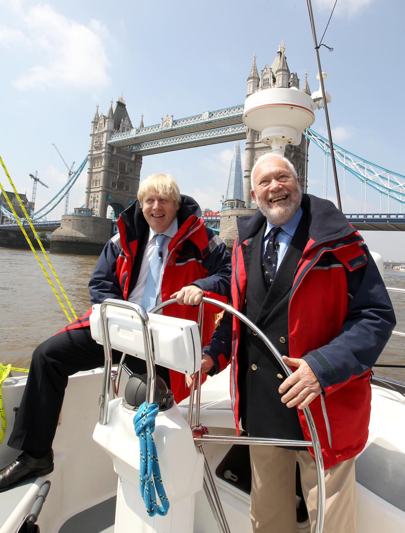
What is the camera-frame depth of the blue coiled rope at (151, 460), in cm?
68.4
